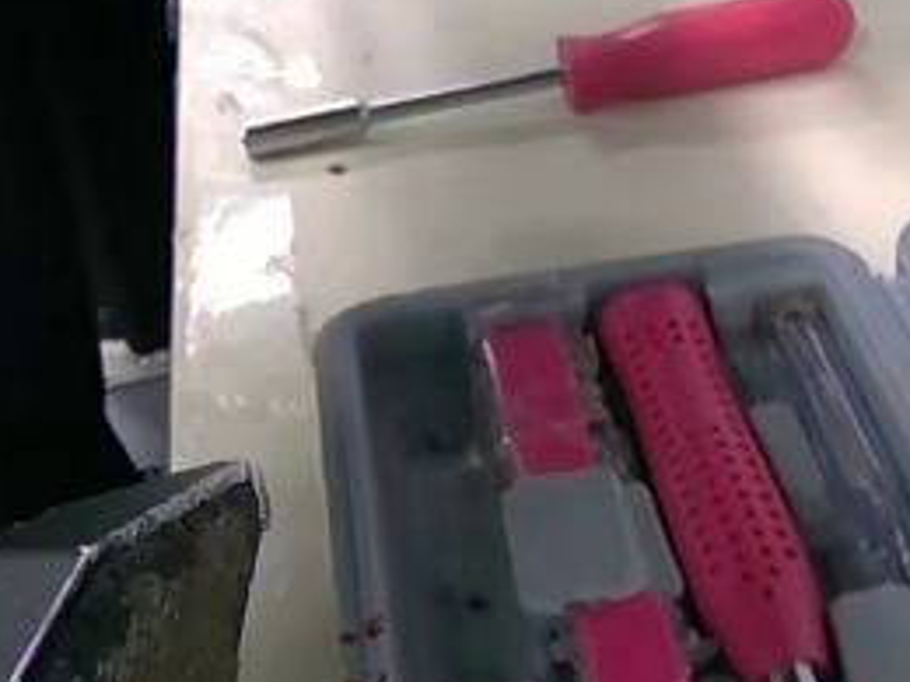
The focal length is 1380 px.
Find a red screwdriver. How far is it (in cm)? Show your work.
Location: (792, 29)
Edge pixels: (247, 139), (855, 18)
Apparent size = √((855 - 247)² + (139 - 18)²) = 620 px
Actual size ≈ 17.4 cm
Distance = focal length × actual size / apparent size = 1380 × 17.4 / 620 = 38.7 cm
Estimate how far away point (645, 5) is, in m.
0.427
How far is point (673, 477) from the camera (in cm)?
26.1
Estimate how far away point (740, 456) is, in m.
0.261
